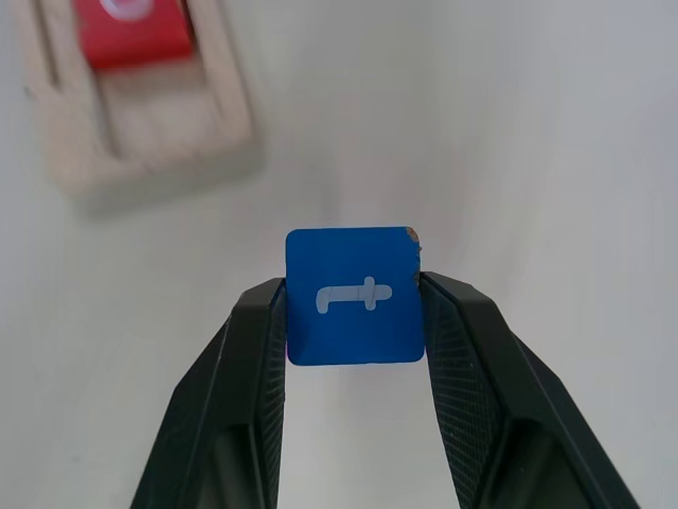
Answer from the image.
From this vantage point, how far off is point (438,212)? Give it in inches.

About 6.0 inches

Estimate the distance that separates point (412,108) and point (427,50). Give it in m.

About 0.025 metres

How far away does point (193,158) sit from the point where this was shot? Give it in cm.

About 13.5 centimetres

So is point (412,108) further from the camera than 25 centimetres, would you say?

No

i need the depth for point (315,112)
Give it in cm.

About 14.8 centimetres

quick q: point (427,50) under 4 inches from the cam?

No

